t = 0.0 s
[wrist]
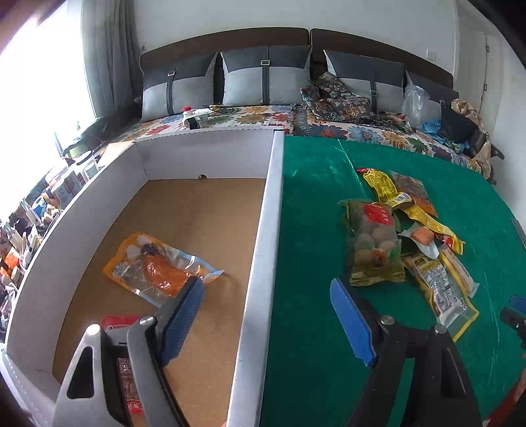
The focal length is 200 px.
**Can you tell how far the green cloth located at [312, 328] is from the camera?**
185 mm

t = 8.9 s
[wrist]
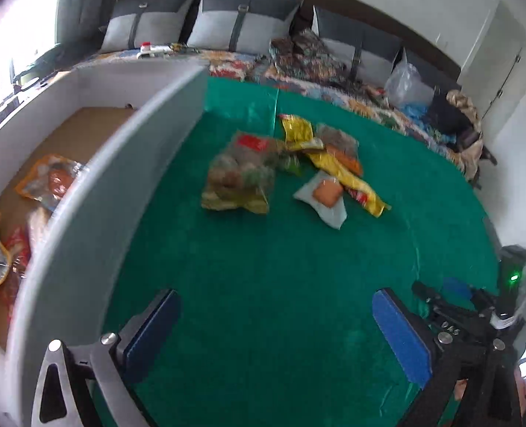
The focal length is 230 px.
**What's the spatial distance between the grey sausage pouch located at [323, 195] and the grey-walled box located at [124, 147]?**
237 mm

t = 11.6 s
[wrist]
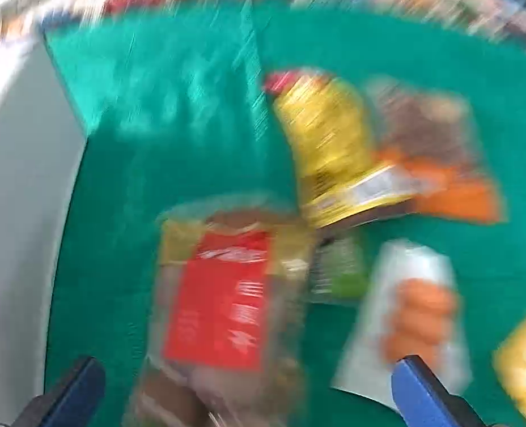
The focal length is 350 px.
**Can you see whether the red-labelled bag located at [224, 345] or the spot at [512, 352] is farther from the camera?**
the spot at [512, 352]

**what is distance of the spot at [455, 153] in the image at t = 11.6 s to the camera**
226 mm

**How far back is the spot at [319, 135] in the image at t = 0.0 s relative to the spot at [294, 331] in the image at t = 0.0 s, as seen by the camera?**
570 mm

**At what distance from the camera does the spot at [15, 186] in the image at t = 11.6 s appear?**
146 mm

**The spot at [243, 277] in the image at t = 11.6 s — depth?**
136 mm

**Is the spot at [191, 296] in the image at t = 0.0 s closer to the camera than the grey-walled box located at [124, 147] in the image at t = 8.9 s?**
yes

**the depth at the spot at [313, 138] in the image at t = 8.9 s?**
358 mm

